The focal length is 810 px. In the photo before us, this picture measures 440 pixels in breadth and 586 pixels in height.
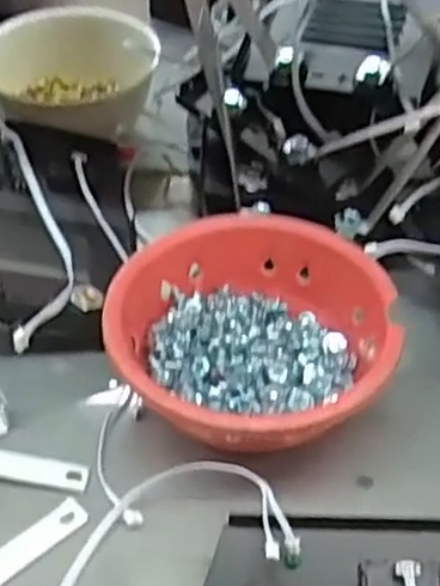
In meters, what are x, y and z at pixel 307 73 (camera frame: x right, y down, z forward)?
(0.070, -0.174, 0.671)

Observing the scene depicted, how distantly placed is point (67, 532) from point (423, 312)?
0.307 m

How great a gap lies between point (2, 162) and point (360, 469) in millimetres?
366

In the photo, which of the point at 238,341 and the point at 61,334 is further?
the point at 61,334

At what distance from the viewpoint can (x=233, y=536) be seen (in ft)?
1.381

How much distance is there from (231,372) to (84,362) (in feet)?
0.385

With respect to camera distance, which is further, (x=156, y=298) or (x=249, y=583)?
(x=156, y=298)

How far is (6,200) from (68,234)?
2.15 inches

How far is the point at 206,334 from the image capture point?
0.536 meters

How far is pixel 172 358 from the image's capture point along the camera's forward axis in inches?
20.38

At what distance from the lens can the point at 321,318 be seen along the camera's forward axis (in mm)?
568

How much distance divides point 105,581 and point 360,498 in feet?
0.528

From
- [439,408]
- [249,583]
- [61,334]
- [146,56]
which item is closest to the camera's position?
[249,583]

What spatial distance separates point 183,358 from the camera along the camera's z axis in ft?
1.694

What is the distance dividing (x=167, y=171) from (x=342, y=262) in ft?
0.784

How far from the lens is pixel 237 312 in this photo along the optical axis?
551mm

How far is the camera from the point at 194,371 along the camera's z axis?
517 millimetres

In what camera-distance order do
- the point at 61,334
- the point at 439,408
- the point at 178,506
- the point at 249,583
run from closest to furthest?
the point at 249,583 < the point at 178,506 < the point at 439,408 < the point at 61,334

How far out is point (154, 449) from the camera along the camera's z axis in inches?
20.26

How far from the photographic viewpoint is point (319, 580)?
0.407 meters

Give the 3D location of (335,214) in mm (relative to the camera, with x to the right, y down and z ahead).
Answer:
(90, -60, 640)

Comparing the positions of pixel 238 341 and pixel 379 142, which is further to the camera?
pixel 379 142

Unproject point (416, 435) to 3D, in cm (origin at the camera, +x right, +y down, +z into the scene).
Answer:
(12.7, 9.2, 51.5)
